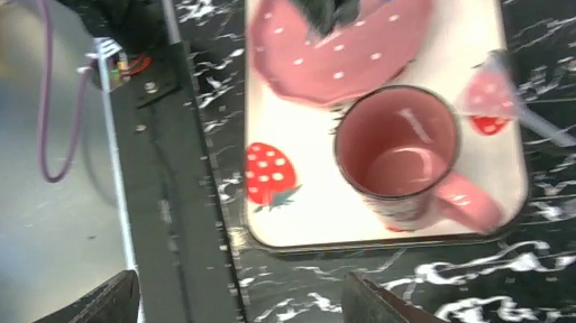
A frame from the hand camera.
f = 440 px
Question: To make the centring error on the pink cup worse, should the camera be rotated left or right? Return JSON.
Answer: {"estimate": "left"}

Question: In a per-half count of items, which half's total, right or left, does the pink cup add to? Return JSON.
Answer: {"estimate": "right"}

